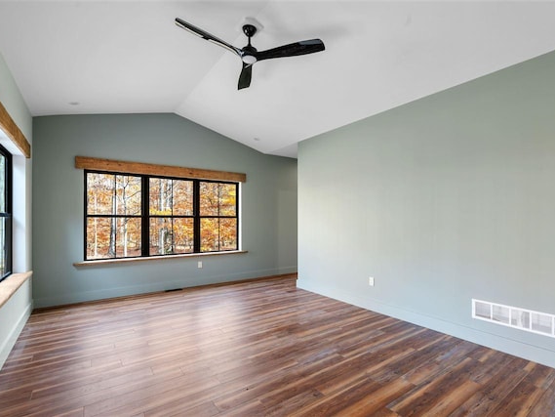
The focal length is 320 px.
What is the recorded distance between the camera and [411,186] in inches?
150

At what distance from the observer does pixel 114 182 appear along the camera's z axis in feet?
17.1

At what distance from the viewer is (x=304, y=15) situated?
8.82 ft

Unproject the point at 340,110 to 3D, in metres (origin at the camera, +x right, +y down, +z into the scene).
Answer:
(0.87, -1.33, 4.29)

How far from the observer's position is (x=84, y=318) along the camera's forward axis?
4.05 metres

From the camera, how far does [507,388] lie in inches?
91.6

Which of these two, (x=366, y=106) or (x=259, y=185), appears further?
(x=259, y=185)

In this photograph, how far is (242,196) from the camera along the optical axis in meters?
6.36

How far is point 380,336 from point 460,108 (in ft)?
8.42

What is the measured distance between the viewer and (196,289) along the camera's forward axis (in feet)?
18.2

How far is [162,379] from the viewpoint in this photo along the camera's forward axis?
99.9 inches

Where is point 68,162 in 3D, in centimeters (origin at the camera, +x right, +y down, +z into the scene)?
(-305, -67, 476)

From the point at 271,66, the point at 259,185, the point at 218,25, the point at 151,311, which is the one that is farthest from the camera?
the point at 259,185

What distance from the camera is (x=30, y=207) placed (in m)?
4.33

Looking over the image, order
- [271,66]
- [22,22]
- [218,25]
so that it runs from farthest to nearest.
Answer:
[271,66]
[218,25]
[22,22]

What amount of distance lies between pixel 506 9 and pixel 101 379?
4.19 metres

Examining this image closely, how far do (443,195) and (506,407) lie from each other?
2042 mm

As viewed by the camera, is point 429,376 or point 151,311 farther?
point 151,311

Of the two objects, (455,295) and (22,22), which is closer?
(22,22)

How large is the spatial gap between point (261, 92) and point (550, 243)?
3.50m

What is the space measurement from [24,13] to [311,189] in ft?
13.2

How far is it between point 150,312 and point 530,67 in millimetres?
5003

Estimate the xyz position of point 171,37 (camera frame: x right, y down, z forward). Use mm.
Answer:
(-1004, -1620, 3044)
